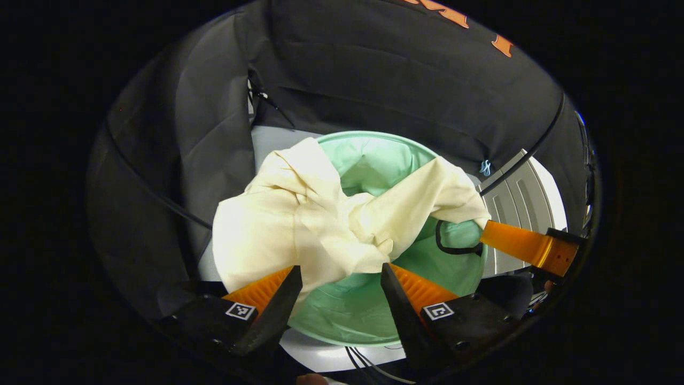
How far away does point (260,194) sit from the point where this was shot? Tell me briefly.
About 190 mm from the camera.

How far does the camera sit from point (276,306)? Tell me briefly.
78 mm.

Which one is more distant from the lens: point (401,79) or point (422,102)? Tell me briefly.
Point (422,102) is deeper.

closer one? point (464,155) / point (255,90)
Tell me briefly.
Going with point (255,90).

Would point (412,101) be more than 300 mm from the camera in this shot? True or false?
true

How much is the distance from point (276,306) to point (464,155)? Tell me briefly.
Close to 1163 mm.

